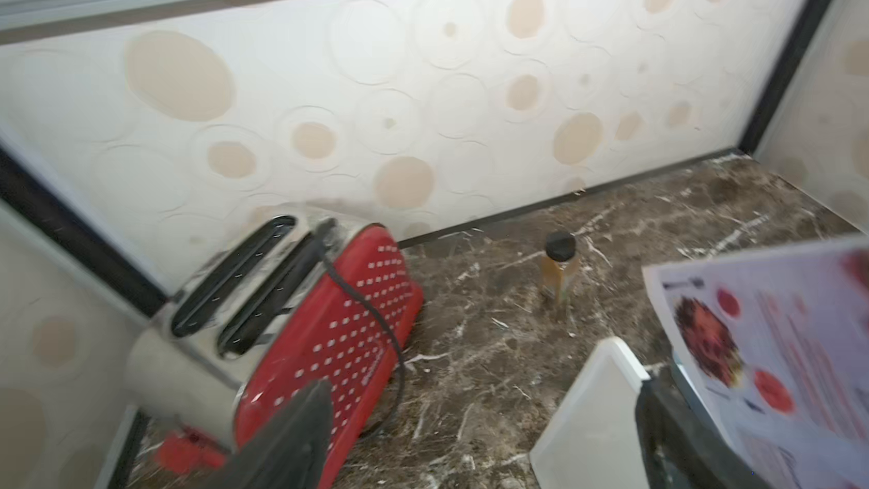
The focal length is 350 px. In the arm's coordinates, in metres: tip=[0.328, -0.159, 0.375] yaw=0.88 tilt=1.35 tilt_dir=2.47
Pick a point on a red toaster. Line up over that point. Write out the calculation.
Red toaster: pixel (336, 338)
Spot straight below the gripper: below the image
Error right in the image ≈ -0.164 m
Error up in the image ≈ 0.147 m
Image right, in the arm's axes = (cos(yaw), sin(yaw)) = (cos(0.88), sin(0.88)) = (0.637, 0.771)
Image up, in the arm's axes = (-sin(yaw), cos(yaw)) = (-0.771, 0.637)
Move = error right · image right + error up · image up = -0.164 · (0.637, 0.771) + 0.147 · (-0.771, 0.637) = (-0.218, -0.033) m
Target = tip + move = (0.328, -0.159) + (-0.218, -0.033) = (0.110, -0.192) m
Distance to move = √((-0.218)² + (-0.033)²) = 0.220 m
Already lined up (within 0.02 m)? 0.220 ≥ 0.02, so no
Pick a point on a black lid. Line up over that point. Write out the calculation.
Black lid: pixel (560, 246)
Spot straight below the gripper: below the image
Error right in the image ≈ 0.088 m
Error up in the image ≈ 0.283 m
Image right, in the arm's axes = (cos(yaw), sin(yaw)) = (cos(0.88), sin(0.88)) = (0.637, 0.771)
Image up, in the arm's axes = (-sin(yaw), cos(yaw)) = (-0.771, 0.637)
Move = error right · image right + error up · image up = 0.088 · (0.637, 0.771) + 0.283 · (-0.771, 0.637) = (-0.162, 0.248) m
Target = tip + move = (0.328, -0.159) + (-0.162, 0.248) = (0.166, 0.089) m
Distance to move = √((-0.162)² + 0.248²) = 0.296 m
Already lined up (within 0.02 m)? 0.296 ≥ 0.02, so no
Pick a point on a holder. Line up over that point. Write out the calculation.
Holder: pixel (592, 428)
Spot straight below the gripper: below the image
Error right in the image ≈ 0.076 m
Error up in the image ≈ 0.067 m
Image right, in the arm's axes = (cos(yaw), sin(yaw)) = (cos(0.88), sin(0.88)) = (0.637, 0.771)
Image up, in the arm's axes = (-sin(yaw), cos(yaw)) = (-0.771, 0.637)
Move = error right · image right + error up · image up = 0.076 · (0.637, 0.771) + 0.067 · (-0.771, 0.637) = (-0.003, 0.101) m
Target = tip + move = (0.328, -0.159) + (-0.003, 0.101) = (0.325, -0.058) m
Distance to move = √((-0.003)² + 0.101²) = 0.101 m
Already lined up (within 0.02 m)? 0.101 ≥ 0.02, so no
